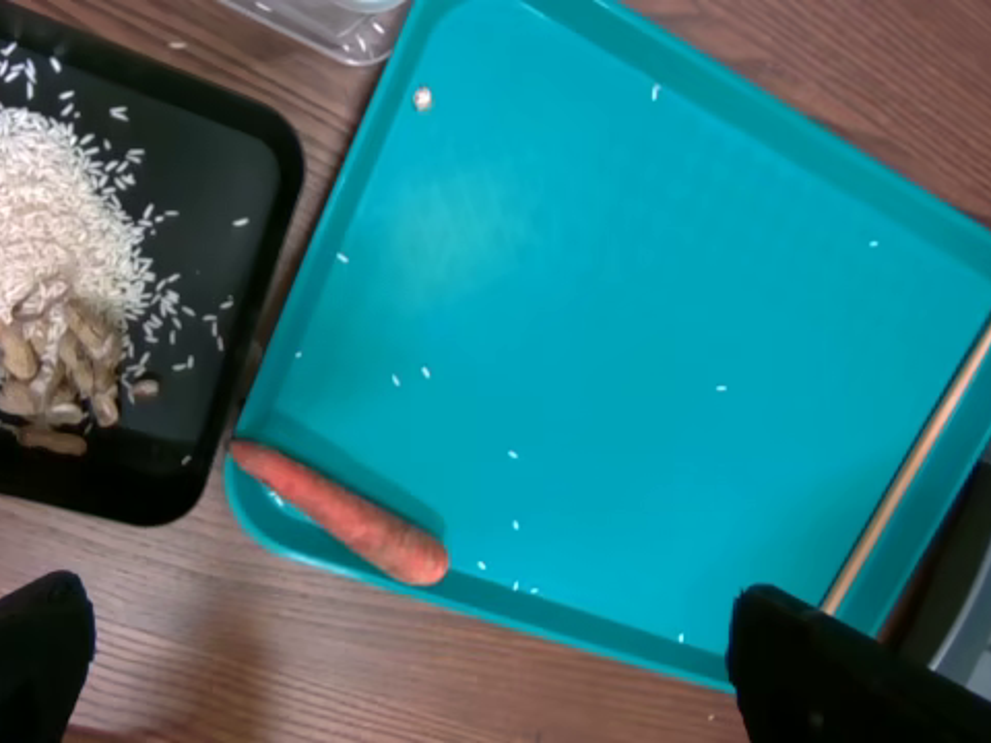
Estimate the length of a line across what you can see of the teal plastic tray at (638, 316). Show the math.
Actual size ~ 30.1 cm
Edges: (530, 630), (763, 92)
Size in pixels = sqrt((763 - 530)**2 + (630 - 92)**2) = 586 px
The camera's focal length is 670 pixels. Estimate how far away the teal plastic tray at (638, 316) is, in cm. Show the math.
Depth = focal length * actual size / size in pixels = 670 * 30.1 / 586 = 34.4 cm
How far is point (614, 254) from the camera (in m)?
0.339
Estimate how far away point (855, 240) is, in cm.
36.3
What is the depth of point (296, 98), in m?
0.299
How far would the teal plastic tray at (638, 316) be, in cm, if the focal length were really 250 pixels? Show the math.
Depth = focal length * actual size / size in pixels = 250 * 30.1 / 586 = 12.8 cm
